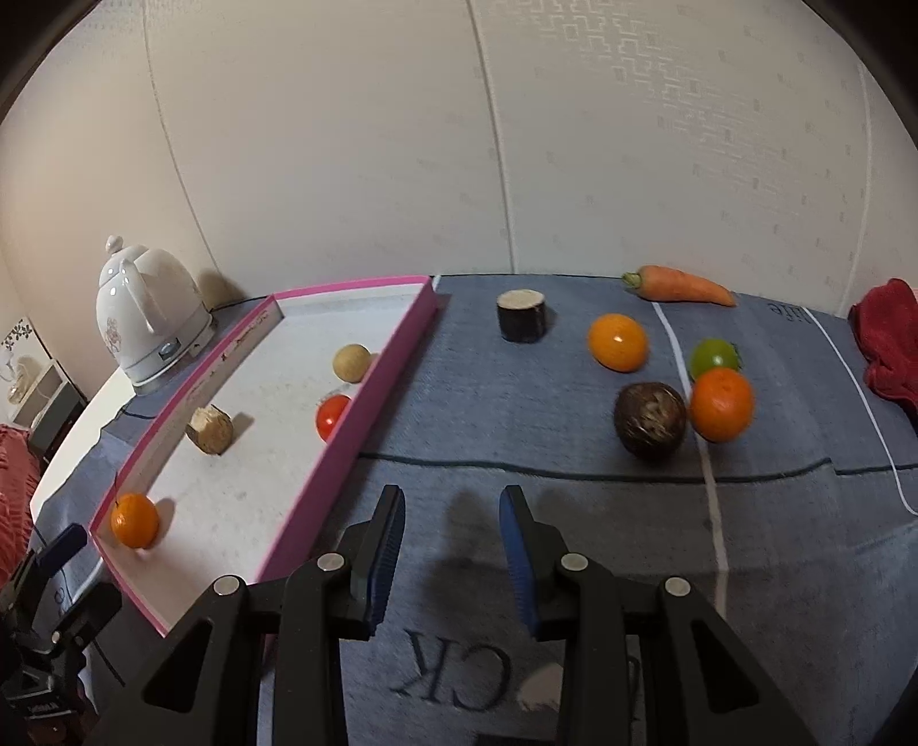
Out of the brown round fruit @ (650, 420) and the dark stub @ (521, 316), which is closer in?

brown round fruit

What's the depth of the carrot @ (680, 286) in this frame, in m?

0.232

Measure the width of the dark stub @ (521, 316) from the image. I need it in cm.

3.3

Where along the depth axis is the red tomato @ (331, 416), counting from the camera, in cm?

18.7

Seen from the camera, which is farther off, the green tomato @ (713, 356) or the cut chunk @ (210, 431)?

cut chunk

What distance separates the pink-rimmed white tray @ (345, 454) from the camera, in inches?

6.9

